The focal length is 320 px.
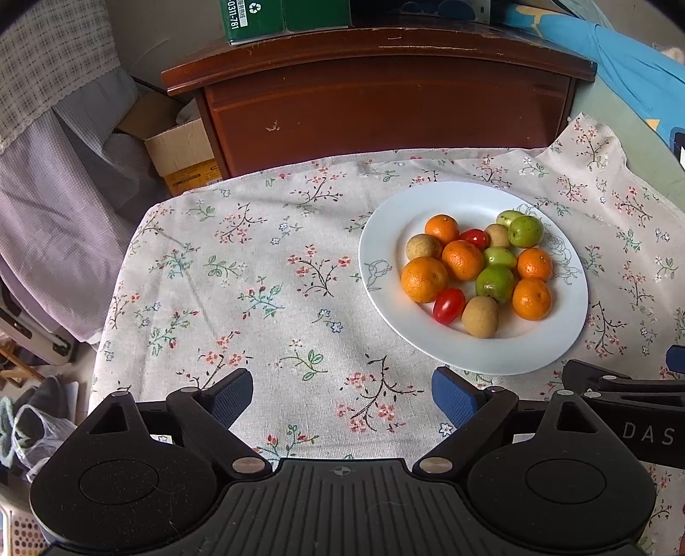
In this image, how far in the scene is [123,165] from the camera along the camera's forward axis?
1.199 feet

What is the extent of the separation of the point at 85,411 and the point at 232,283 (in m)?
0.619

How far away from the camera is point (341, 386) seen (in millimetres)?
207

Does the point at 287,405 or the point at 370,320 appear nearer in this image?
the point at 287,405

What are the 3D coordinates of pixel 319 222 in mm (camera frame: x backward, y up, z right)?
(-294, 69, -23)

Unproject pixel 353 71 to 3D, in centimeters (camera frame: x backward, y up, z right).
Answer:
(-25.3, 21.7, 1.0)

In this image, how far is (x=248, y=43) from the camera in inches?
8.36

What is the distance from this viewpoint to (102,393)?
202 mm

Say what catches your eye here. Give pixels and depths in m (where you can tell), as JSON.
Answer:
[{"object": "brown wooden cabinet", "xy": [385, 111], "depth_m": 0.297}, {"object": "white plate", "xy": [552, 337], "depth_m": 0.200}, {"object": "green box", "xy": [282, 16]}, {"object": "floral cloth", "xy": [240, 273], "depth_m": 0.272}, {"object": "cardboard box", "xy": [180, 154], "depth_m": 0.406}]

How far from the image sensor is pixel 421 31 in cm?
21.1

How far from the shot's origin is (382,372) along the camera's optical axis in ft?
0.683

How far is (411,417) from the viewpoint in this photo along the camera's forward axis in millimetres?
190

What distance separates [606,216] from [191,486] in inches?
17.48

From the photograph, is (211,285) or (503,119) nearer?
(211,285)

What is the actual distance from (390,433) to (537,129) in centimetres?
39.7

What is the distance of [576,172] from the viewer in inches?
12.50

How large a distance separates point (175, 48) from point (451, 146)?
620 mm

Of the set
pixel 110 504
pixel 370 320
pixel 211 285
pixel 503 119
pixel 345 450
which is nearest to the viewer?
pixel 110 504
